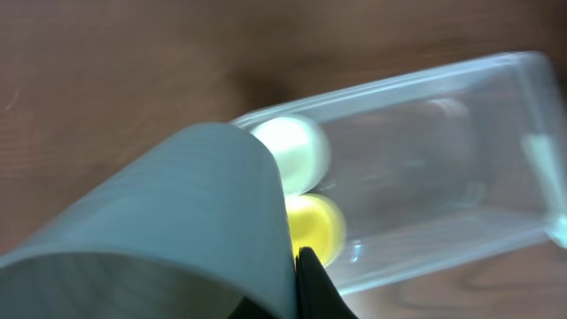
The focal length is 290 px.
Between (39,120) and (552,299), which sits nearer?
(39,120)

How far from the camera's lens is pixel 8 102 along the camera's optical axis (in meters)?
0.346

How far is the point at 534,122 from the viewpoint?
0.387 m

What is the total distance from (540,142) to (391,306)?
0.300 meters

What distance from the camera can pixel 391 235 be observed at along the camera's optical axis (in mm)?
371

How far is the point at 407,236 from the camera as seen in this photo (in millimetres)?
372

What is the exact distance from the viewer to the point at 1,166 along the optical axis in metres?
0.344

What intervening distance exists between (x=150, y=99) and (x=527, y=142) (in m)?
0.500

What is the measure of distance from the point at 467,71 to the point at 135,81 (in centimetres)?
43.2

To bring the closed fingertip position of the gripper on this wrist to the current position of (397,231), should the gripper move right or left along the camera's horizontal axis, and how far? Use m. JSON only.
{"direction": "right", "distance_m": 0.145}

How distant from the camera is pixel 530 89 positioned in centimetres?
38.7

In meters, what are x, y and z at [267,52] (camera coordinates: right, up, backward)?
(-0.024, 0.137, -0.367)

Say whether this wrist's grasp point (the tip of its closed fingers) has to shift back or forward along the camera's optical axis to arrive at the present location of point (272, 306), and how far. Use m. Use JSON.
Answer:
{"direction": "back", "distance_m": 0.036}

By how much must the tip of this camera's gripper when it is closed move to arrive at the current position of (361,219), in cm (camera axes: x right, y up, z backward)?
(9.9, -4.2, -27.4)

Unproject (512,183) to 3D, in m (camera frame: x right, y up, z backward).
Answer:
(0.305, -0.032, -0.383)

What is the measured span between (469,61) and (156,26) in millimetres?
412

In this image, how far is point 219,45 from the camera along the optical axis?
36.3 cm

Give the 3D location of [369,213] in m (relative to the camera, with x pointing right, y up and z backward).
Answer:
(0.108, -0.069, -0.370)

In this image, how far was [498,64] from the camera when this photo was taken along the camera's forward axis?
38.5cm

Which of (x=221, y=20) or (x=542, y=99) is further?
(x=542, y=99)

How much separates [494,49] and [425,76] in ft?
0.348

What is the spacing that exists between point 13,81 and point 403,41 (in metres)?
0.492

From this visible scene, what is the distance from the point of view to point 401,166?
14.72 inches

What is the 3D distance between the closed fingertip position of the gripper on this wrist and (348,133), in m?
0.295
